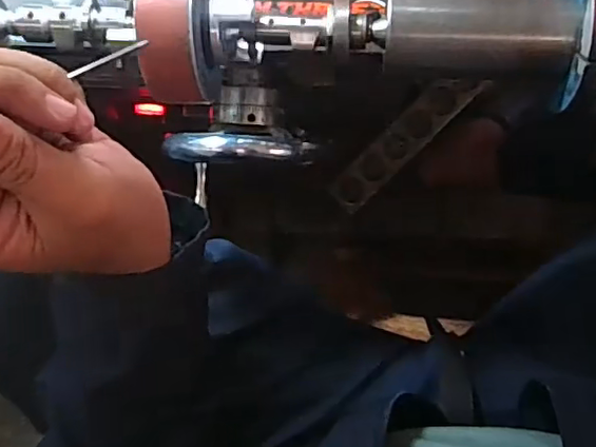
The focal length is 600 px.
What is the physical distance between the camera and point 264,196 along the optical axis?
2.966 ft

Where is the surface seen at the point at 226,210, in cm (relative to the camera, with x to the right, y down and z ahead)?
(-10.8, -2.0, 91.2)

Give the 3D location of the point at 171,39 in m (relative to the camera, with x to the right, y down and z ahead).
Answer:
(-0.065, -0.095, 0.313)

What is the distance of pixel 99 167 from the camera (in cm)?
23.8

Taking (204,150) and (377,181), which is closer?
(204,150)

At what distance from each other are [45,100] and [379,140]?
66.4cm

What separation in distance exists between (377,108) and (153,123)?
12.09 inches

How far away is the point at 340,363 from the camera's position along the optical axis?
1.576ft

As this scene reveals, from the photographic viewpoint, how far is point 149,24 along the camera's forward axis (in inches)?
12.24

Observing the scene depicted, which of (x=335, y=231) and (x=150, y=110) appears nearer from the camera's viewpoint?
(x=150, y=110)

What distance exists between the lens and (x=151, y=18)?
30.9 centimetres

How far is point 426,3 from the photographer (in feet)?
1.037

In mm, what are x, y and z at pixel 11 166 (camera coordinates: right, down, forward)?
(-98, -20, 210)

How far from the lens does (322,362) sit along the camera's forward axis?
18.93 inches

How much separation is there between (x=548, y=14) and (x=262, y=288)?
28.9 cm

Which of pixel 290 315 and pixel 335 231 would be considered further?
pixel 335 231

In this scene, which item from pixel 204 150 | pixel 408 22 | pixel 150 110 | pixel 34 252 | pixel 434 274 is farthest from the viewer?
pixel 434 274

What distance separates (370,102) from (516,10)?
0.512 metres

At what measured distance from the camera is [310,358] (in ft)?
1.576

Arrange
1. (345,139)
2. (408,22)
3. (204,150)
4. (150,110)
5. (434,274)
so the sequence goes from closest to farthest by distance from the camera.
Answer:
(408,22), (204,150), (150,110), (434,274), (345,139)

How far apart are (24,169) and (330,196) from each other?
693 millimetres

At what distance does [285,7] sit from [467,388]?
11.46 inches

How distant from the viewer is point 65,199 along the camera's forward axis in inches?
9.11
